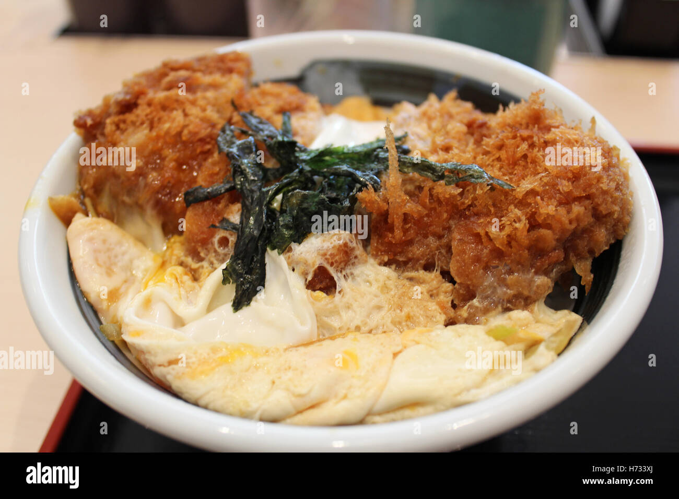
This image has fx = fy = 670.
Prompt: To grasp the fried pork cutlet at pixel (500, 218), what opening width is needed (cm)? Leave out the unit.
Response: 7.7

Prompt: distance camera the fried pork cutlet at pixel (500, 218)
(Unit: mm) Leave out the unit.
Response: 191

